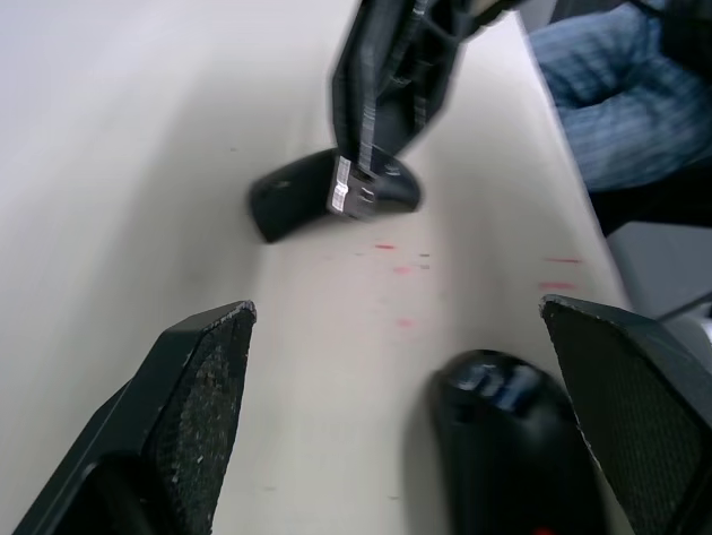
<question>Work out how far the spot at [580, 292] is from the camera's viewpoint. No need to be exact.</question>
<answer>Approximately 24 cm.</answer>
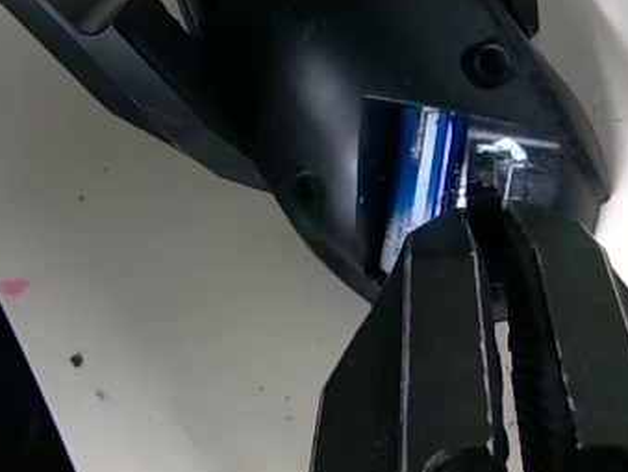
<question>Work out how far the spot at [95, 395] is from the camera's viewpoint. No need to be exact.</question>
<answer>Approximately 18 cm.</answer>
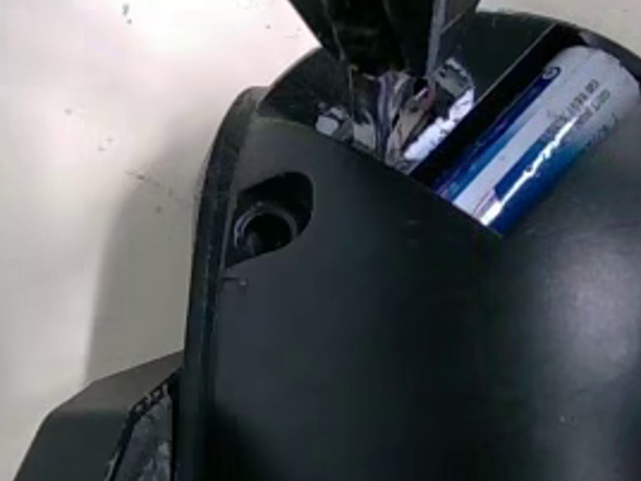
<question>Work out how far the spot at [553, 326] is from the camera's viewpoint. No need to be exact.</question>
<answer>Approximately 8 cm.</answer>
